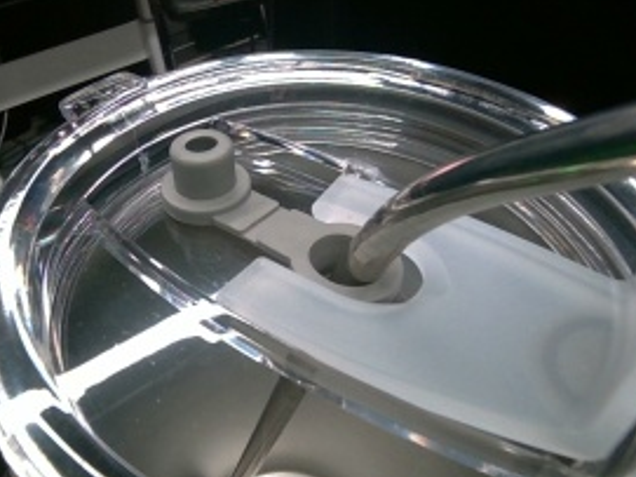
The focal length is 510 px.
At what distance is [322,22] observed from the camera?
138.9 centimetres

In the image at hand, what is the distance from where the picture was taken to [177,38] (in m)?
2.05

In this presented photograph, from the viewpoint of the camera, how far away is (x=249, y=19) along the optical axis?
2050 millimetres

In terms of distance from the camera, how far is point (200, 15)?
1.93 m

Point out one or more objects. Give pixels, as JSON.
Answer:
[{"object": "metal straw", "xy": [566, 149]}]

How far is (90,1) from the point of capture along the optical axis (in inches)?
66.74

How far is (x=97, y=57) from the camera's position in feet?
5.97

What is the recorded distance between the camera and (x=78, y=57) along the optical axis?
5.821 ft

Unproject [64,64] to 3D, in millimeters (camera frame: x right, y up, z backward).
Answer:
(-921, 632, -1754)

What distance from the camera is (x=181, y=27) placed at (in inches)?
79.35
